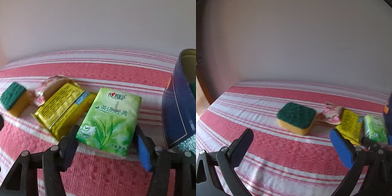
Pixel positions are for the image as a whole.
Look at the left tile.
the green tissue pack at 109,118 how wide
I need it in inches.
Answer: 2.0 in.
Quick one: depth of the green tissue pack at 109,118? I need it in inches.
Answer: 4.2 in.
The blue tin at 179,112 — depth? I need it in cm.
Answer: 9.6 cm.
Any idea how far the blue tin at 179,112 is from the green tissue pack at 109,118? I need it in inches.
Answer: 3.0 in.
